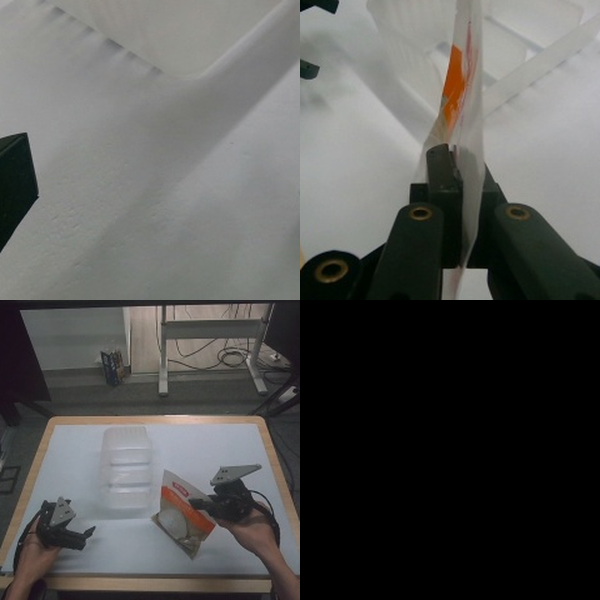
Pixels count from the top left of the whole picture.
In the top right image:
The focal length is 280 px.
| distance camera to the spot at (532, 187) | 25.3 cm |
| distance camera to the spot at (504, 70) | 31.1 cm |
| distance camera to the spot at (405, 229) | 6.5 cm |
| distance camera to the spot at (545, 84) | 31.4 cm |
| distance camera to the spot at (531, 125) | 28.7 cm |
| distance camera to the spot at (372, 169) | 27.3 cm |
